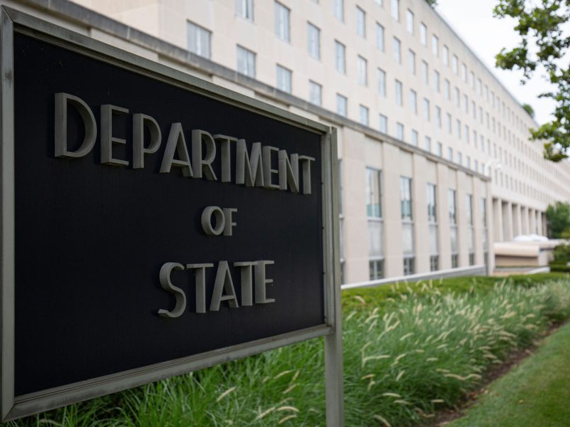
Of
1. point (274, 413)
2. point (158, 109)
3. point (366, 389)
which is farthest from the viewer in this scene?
point (366, 389)

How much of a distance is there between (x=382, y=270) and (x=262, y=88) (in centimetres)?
1022

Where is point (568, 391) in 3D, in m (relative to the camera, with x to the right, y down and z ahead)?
(3.71, 2.33, 8.02)

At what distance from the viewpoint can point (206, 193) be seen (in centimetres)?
313

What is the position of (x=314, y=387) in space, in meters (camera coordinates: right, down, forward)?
(0.29, 1.70, 6.02)

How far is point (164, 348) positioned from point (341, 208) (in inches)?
723

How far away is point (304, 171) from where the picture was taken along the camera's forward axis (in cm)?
389

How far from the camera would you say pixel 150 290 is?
2.82 metres

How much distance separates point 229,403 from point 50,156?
138 inches

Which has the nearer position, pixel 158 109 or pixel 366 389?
pixel 158 109

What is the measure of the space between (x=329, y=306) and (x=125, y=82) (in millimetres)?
1961

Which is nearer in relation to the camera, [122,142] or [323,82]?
[122,142]

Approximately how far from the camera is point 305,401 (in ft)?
18.9

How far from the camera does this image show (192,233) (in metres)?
3.05

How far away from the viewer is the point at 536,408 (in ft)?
23.6

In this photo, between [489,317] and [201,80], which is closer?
[201,80]

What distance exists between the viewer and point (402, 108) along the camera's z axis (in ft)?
124

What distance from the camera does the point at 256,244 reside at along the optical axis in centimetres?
345

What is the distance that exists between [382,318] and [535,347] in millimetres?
3987

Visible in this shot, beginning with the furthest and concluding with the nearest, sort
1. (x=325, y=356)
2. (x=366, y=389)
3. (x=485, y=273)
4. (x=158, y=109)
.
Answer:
(x=485, y=273), (x=366, y=389), (x=325, y=356), (x=158, y=109)

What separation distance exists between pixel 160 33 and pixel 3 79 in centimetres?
1808

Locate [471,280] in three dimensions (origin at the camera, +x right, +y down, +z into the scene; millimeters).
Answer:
(5719, 2044, 18850)

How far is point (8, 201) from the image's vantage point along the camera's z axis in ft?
7.27
